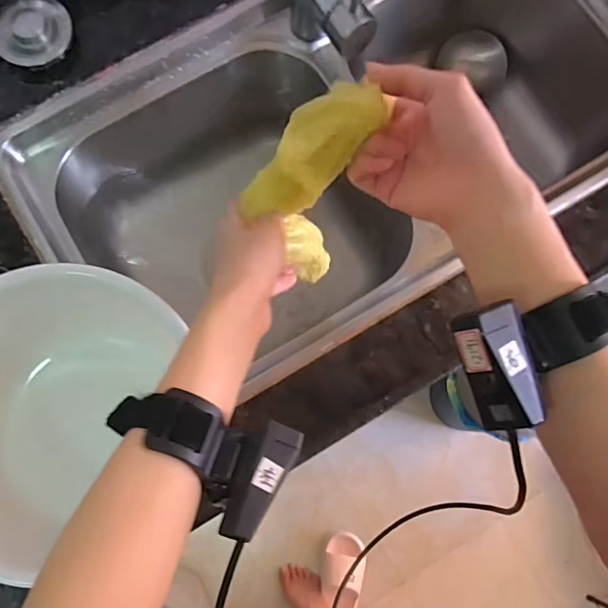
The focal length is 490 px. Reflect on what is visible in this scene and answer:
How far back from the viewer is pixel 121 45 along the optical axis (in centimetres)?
58.1

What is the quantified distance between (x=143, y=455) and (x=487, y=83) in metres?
0.753

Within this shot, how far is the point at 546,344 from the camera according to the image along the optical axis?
0.921 feet

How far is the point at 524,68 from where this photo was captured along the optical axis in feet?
2.610

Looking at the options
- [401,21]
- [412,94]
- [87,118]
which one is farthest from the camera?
[401,21]

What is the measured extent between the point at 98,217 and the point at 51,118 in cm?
12.1

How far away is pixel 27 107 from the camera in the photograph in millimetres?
549

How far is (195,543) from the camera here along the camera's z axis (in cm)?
104.6

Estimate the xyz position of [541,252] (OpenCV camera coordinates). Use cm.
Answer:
(13.4, -2.5, 29.6)

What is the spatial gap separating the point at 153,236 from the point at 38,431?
1.119 feet

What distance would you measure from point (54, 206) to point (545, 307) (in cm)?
50.1

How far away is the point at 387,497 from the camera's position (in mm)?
1230

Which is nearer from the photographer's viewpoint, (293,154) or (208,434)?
(208,434)

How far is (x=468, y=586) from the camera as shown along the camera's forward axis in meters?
1.125

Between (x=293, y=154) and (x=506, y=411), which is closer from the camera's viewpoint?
(x=506, y=411)

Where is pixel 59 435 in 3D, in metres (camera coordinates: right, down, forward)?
(-0.231, 0.126, 0.434)

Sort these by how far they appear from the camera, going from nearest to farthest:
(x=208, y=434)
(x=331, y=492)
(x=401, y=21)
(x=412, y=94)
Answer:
(x=208, y=434)
(x=412, y=94)
(x=401, y=21)
(x=331, y=492)

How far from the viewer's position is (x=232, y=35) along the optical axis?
61.2 cm

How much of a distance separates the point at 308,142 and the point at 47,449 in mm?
347

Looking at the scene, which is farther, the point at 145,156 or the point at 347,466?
the point at 347,466

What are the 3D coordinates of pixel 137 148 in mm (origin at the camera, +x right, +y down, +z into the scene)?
(-210, -185, 642)

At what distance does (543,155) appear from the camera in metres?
0.735

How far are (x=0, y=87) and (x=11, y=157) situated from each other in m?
0.074
